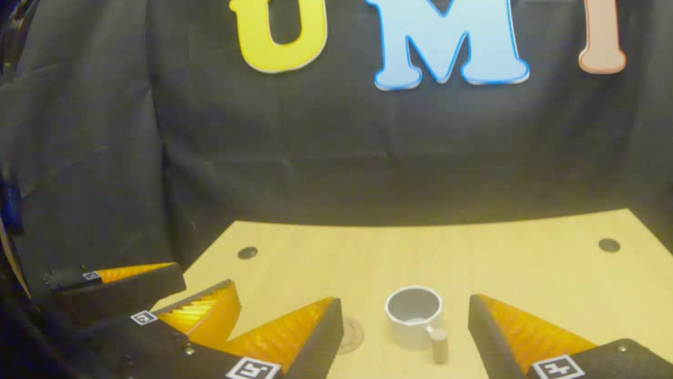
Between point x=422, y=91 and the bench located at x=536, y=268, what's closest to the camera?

the bench located at x=536, y=268

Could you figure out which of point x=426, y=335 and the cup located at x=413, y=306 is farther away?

the cup located at x=413, y=306

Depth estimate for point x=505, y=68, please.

roughly 19.3 in

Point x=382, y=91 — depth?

roughly 24.5 in

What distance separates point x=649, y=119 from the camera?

roughly 15.3 in

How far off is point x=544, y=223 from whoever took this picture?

roughly 22.1 in

